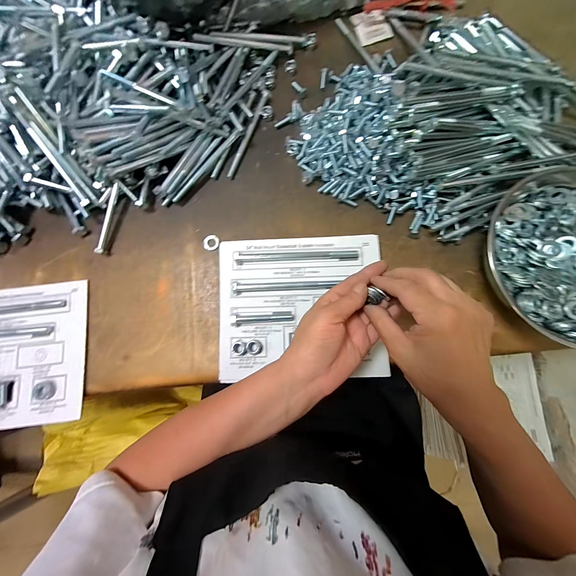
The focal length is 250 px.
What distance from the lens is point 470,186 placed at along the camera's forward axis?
386 mm

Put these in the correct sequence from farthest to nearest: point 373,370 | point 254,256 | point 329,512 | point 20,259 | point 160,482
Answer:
point 20,259, point 254,256, point 373,370, point 160,482, point 329,512

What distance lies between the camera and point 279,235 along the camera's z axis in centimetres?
38.9

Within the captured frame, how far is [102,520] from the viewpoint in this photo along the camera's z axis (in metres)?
0.188

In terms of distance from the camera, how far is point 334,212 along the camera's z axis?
1.264 ft

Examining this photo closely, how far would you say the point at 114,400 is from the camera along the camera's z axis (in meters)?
0.710

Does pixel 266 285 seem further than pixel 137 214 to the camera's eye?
No

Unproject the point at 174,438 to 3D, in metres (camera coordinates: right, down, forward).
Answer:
(-0.108, 0.143, 0.241)

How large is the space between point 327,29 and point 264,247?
413mm

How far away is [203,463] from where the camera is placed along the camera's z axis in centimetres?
22.9

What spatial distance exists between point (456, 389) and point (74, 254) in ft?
1.696

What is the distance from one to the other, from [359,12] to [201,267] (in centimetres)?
51.7

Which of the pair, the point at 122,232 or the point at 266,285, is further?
the point at 122,232

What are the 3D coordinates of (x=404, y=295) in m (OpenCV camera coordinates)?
(0.101, 0.007, 0.218)

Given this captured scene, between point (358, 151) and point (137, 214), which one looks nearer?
point (358, 151)

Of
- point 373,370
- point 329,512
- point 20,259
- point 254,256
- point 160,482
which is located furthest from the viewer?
point 20,259

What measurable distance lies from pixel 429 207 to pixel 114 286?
1.570 ft

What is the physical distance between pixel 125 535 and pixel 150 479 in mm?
43

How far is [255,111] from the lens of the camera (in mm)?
408

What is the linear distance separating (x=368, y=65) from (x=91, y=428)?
117.2cm

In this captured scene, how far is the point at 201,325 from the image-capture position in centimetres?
36.5

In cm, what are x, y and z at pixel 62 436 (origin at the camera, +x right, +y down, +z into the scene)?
(-67.5, 44.5, 75.7)

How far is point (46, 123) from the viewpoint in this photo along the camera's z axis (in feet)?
1.109
